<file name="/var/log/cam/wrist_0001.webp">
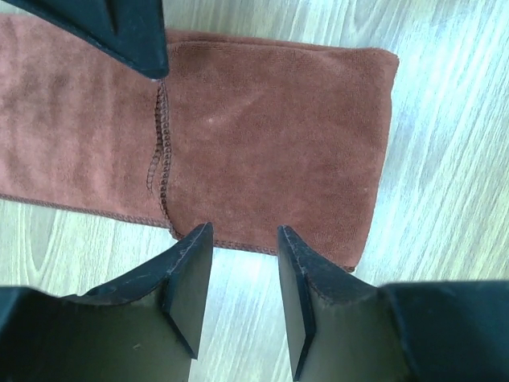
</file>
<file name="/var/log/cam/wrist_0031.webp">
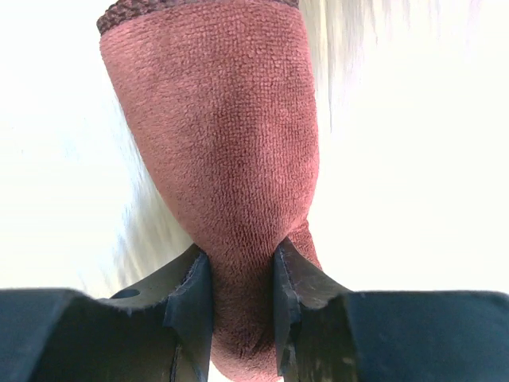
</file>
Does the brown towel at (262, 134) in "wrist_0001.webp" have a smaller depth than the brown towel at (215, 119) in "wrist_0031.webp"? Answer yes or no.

No

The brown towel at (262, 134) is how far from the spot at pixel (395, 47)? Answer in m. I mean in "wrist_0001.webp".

0.106 meters

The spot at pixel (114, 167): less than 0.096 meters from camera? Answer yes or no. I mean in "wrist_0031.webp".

No

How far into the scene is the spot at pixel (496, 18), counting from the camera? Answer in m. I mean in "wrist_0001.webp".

0.199 meters

